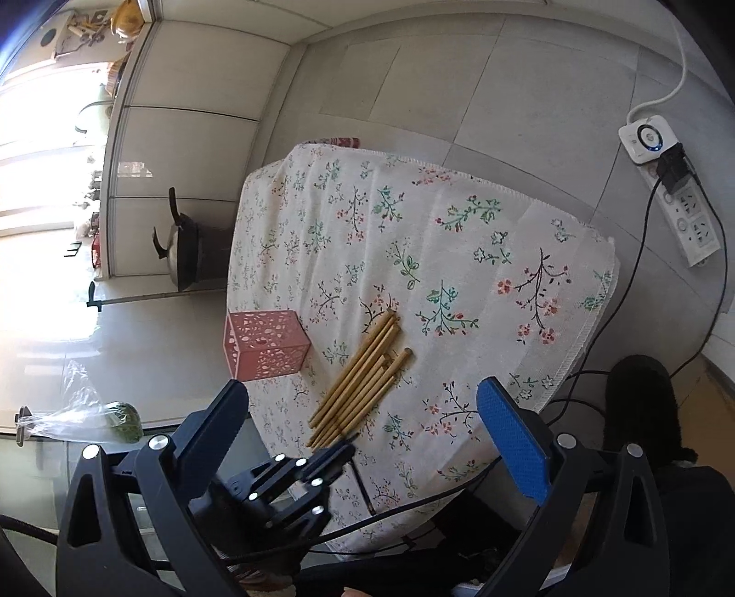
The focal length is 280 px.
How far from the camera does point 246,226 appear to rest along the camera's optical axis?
21.61 inches

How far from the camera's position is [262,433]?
0.59 m

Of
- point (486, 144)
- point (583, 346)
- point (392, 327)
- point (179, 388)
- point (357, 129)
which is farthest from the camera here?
point (179, 388)

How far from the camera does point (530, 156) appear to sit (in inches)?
14.25

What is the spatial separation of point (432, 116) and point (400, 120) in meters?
0.10

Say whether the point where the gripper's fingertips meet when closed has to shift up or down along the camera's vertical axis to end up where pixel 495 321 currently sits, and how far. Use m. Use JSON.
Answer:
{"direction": "up", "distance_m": 0.024}

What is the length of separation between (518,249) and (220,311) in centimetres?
123.0

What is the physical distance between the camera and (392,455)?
0.27m

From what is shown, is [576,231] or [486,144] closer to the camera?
[576,231]

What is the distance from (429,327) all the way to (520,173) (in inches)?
13.76

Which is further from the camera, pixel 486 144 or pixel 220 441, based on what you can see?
pixel 486 144

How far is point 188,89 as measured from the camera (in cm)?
73.5

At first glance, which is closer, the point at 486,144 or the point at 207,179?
the point at 486,144

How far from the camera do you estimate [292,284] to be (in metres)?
0.41

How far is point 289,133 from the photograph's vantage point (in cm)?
99.0

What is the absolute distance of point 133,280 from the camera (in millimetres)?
1048

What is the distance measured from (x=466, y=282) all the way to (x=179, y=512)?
20.9 centimetres

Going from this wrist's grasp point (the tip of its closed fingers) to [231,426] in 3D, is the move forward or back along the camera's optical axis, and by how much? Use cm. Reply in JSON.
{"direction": "back", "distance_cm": 4.0}

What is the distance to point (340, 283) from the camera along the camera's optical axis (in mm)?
319

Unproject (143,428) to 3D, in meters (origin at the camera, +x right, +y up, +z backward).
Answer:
(-0.543, -0.309, -0.490)

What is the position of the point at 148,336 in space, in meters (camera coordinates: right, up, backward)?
(-0.828, -0.128, -0.857)

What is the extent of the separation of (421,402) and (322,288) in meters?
0.18

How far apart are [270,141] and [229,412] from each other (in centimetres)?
137.3

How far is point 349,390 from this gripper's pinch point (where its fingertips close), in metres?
0.19

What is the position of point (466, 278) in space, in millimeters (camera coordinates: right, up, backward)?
(77, 19, -200)

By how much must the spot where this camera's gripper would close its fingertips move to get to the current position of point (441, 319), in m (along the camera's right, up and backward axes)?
(0.061, 0.024, -0.090)

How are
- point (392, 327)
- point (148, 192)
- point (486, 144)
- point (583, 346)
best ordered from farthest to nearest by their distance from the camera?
point (148, 192) → point (486, 144) → point (392, 327) → point (583, 346)
